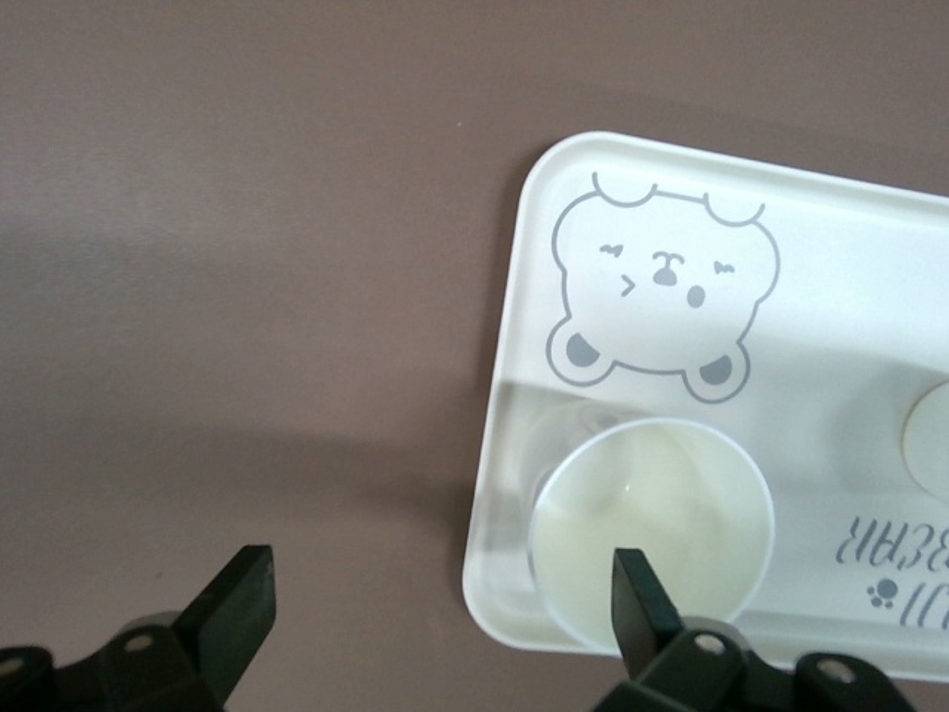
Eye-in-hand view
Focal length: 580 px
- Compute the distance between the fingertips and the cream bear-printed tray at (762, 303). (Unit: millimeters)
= 185
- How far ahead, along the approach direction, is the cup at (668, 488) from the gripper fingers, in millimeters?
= 90
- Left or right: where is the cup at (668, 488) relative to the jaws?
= right
